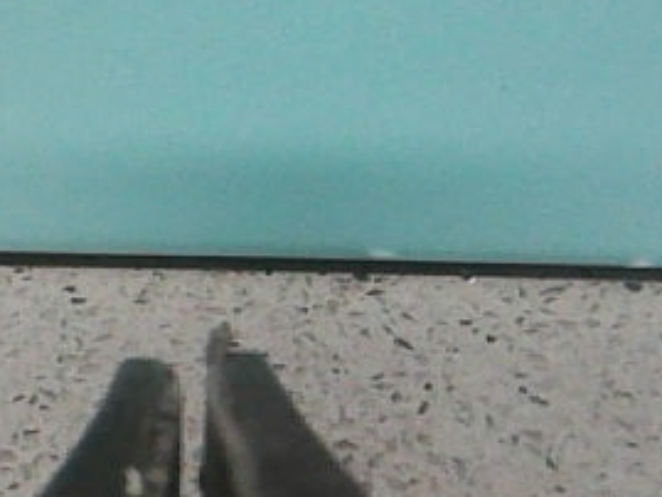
- Which one is less deep in the scene, the spot at x=84, y=252 or the spot at x=205, y=481?
A: the spot at x=84, y=252
B: the spot at x=205, y=481
- B
- depth of the spot at x=252, y=38
A: 173mm
B: 87mm
- A
- Between the spot at x=215, y=289 and the spot at x=28, y=55, which is further from where the shot was taken?
A: the spot at x=215, y=289
B: the spot at x=28, y=55
- A
- what is distance of the spot at x=626, y=348 to the camera
A: 424mm
B: 139mm
C: 293mm
D: 202mm
- D
- What's the camera's distance to the spot at x=636, y=321?
A: 207mm
B: 391mm
- A
